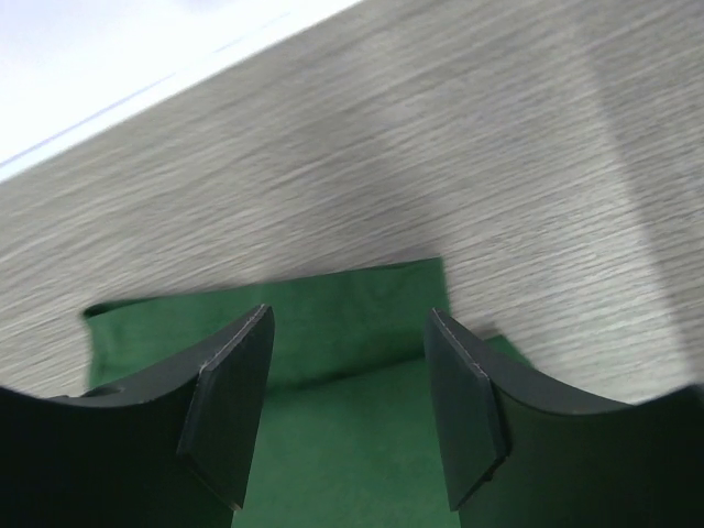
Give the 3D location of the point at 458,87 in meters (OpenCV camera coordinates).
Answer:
(0.042, -0.071, 0.172)

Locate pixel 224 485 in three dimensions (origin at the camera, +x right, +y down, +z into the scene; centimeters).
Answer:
(-2.9, 5.0, 9.6)

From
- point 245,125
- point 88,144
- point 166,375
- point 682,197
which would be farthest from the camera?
point 88,144

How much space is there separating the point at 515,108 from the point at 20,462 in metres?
0.177

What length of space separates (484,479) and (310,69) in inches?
6.67

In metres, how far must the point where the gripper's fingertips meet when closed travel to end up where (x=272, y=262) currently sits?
0.060

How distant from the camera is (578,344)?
0.167m

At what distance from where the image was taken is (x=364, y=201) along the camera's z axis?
0.184m

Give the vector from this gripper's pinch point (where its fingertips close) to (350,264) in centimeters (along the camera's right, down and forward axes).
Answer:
(0.1, -1.8, 3.8)

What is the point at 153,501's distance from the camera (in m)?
0.068

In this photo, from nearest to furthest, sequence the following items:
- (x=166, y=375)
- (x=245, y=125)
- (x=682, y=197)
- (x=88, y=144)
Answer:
1. (x=166, y=375)
2. (x=682, y=197)
3. (x=245, y=125)
4. (x=88, y=144)

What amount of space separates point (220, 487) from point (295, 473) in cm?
10.8

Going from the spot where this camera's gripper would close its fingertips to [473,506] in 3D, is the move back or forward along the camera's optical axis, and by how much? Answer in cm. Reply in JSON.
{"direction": "back", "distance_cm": 6.2}

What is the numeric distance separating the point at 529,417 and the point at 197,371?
0.204 feet

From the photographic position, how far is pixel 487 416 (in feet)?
0.254

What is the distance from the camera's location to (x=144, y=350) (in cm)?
20.7

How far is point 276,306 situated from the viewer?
0.191m

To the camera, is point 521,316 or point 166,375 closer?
point 166,375

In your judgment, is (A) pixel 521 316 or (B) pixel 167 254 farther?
(B) pixel 167 254

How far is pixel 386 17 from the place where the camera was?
17.7cm

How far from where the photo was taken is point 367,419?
181 millimetres

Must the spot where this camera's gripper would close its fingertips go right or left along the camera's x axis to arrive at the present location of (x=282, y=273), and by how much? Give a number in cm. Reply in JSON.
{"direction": "left", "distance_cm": 2.9}

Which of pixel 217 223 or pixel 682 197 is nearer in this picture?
pixel 682 197

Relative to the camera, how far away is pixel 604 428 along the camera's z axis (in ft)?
0.150

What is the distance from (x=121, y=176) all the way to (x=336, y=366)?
14.2cm

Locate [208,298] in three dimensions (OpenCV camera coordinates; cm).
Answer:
(-6.8, 1.7, 20.2)

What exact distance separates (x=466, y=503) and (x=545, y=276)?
0.103 meters
